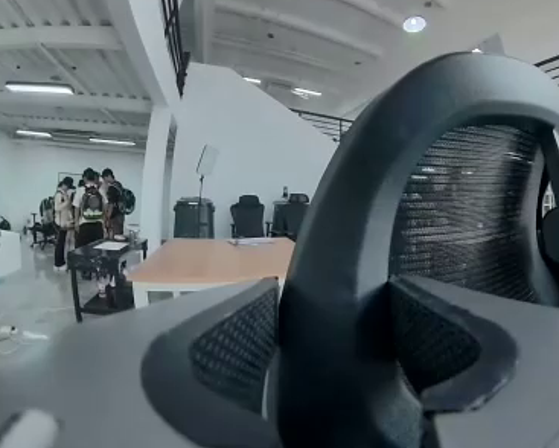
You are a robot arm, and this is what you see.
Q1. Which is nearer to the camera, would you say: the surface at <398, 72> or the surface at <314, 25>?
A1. the surface at <314, 25>

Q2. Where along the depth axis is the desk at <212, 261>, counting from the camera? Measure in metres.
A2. ~1.4m

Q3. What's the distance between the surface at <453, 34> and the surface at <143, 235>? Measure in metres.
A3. ~7.7m

